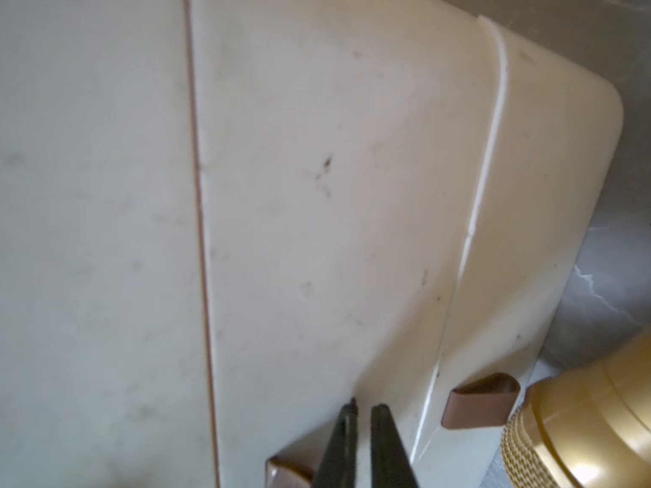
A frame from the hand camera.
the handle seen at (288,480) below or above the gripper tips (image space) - below
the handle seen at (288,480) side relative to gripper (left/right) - left
